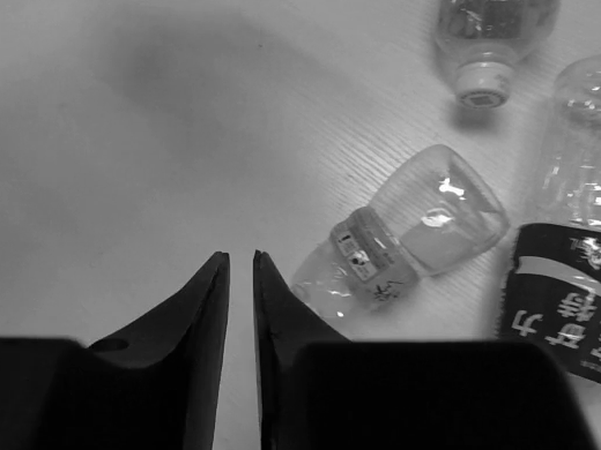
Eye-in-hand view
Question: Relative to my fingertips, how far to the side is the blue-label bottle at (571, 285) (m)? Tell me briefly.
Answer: Looks like 0.152m to the right.

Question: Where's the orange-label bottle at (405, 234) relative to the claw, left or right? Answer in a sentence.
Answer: It's right for the orange-label bottle at (405, 234).

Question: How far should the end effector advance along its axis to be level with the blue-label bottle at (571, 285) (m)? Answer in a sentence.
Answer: It's 0.025m.

